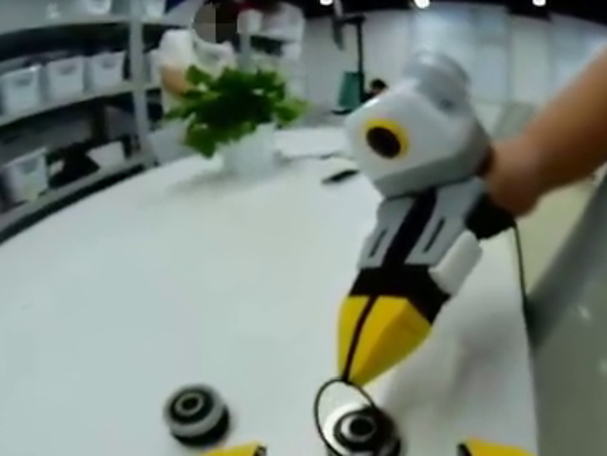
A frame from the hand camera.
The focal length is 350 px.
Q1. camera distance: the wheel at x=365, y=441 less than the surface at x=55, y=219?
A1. Yes.

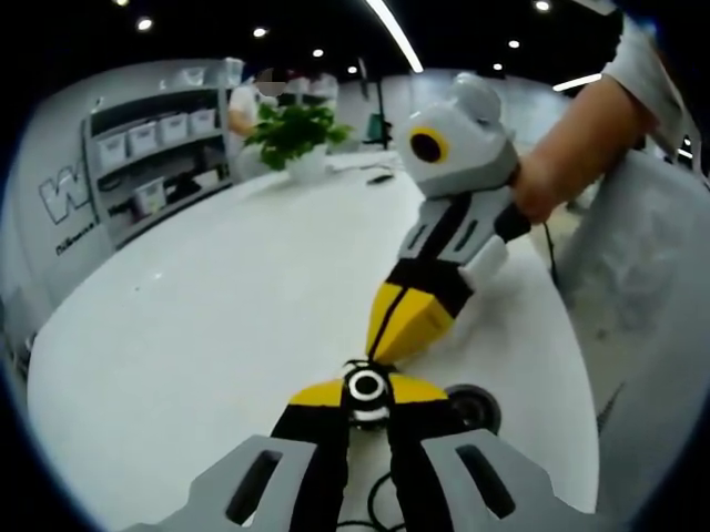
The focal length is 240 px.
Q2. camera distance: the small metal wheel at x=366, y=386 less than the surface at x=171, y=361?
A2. Yes.

